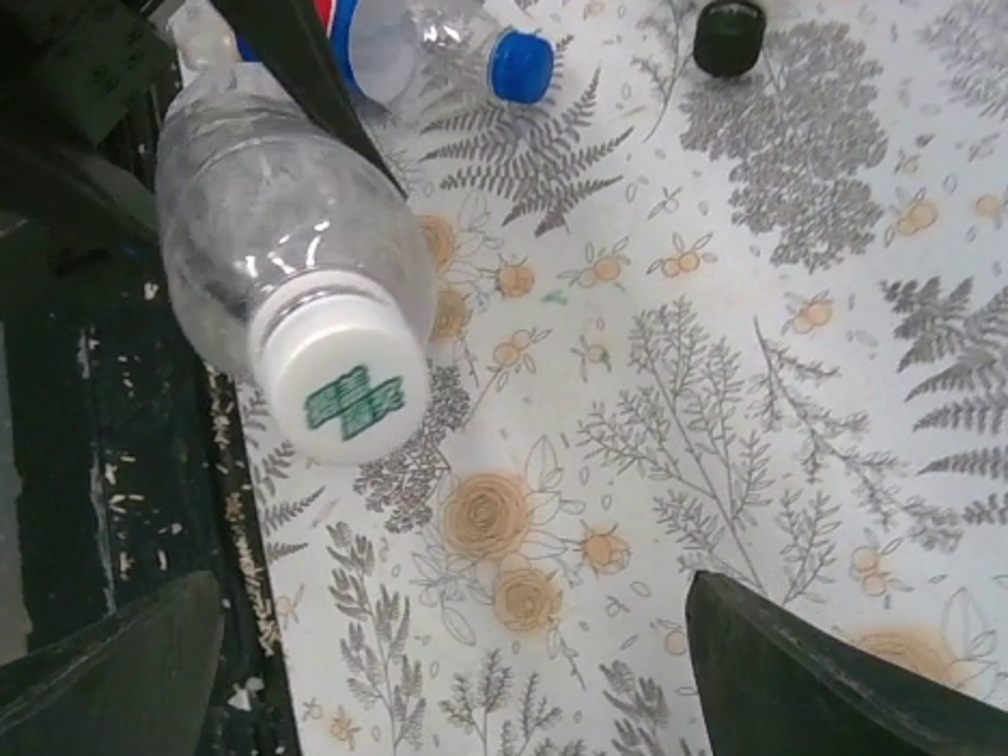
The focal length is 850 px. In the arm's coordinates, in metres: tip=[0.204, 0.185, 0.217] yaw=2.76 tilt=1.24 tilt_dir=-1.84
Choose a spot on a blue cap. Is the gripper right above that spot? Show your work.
Blue cap: pixel (526, 59)
Where the gripper would land: (622, 701)
Gap right in the image ≈ -0.019 m
Gap up in the image ≈ 0.284 m
Image right, in the arm's axes = (cos(yaw), sin(yaw)) = (cos(2.76), sin(2.76)) = (-0.928, 0.372)
Image up, in the arm's axes = (-sin(yaw), cos(yaw)) = (-0.372, -0.928)
Move = gap right × image right + gap up × image up = -0.019 × (-0.928, 0.372) + 0.284 × (-0.372, -0.928) = (-0.088, -0.271) m
Target = tip + move = (0.204, 0.185) + (-0.088, -0.271) = (0.116, -0.086) m
Distance to move = √((-0.088)² + (-0.271)²) = 0.285 m
Lined up (within 0.02 m)? 0.285 ≥ 0.02, so no
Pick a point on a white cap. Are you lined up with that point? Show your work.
White cap: pixel (339, 365)
Where the gripper would land: (622, 701)
Gap right in the image ≈ -0.013 m
Gap up in the image ≈ 0.036 m
Image right, in the arm's axes = (cos(yaw), sin(yaw)) = (cos(2.76), sin(2.76)) = (-0.928, 0.372)
Image up, in the arm's axes = (-sin(yaw), cos(yaw)) = (-0.372, -0.928)
Move = gap right × image right + gap up × image up = -0.013 × (-0.928, 0.372) + 0.036 × (-0.372, -0.928) = (-0.001, -0.038) m
Target = tip + move = (0.204, 0.185) + (-0.001, -0.038) = (0.203, 0.147) m
Distance to move = √((-0.001)² + (-0.038)²) = 0.038 m
Lined up (within 0.02 m)? 0.038 ≥ 0.02, so no
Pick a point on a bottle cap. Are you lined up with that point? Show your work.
Bottle cap: pixel (731, 26)
Where the gripper would land: (622, 701)
Gap right in the image ≈ 0.071 m
Gap up in the image ≈ 0.280 m
Image right, in the arm's axes = (cos(yaw), sin(yaw)) = (cos(2.76), sin(2.76)) = (-0.928, 0.372)
Image up, in the arm's axes = (-sin(yaw), cos(yaw)) = (-0.372, -0.928)
Move = gap right × image right + gap up × image up = 0.071 × (-0.928, 0.372) + 0.280 × (-0.372, -0.928) = (-0.170, -0.233) m
Target = tip + move = (0.204, 0.185) + (-0.170, -0.233) = (0.034, -0.048) m
Distance to move = √((-0.170)² + (-0.233)²) = 0.288 m
Lined up (within 0.02 m)? 0.288 ≥ 0.02, so no
